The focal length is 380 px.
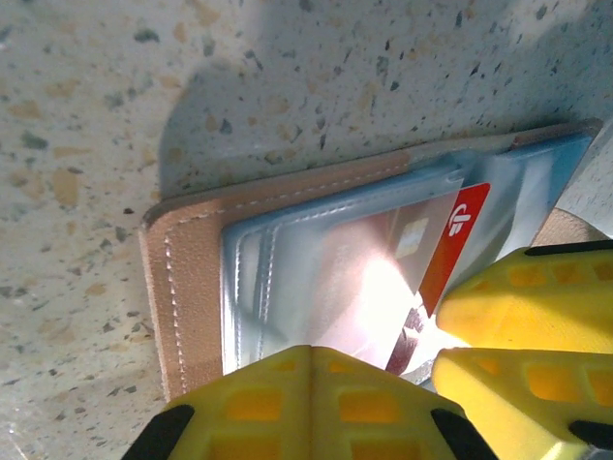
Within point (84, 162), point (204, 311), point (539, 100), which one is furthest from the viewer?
point (539, 100)

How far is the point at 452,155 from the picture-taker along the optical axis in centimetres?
9.6

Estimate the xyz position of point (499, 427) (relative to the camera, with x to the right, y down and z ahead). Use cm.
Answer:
(4.9, 5.0, 9.5)

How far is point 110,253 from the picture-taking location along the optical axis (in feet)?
0.20

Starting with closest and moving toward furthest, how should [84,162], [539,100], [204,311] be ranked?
[84,162] → [204,311] → [539,100]

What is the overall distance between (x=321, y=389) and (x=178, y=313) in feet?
0.10

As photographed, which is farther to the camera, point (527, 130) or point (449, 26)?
point (527, 130)

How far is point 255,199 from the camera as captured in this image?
0.224 ft

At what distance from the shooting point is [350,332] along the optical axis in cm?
10.9

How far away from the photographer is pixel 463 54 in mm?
83

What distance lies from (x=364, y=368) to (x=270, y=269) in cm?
2.8

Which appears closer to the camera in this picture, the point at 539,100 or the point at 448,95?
the point at 448,95

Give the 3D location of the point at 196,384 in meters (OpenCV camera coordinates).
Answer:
(-0.025, 0.035, 0.086)

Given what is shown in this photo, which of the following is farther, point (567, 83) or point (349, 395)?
point (567, 83)

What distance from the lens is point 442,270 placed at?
118mm

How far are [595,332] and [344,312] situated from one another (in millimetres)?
79

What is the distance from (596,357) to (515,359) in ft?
0.06

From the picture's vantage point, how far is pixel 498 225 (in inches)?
4.94

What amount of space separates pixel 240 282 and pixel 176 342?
18 mm

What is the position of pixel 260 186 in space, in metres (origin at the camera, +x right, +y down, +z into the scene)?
(-0.008, -0.008, 0.068)

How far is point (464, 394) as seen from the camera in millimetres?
104

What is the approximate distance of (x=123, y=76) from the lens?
4.8 cm
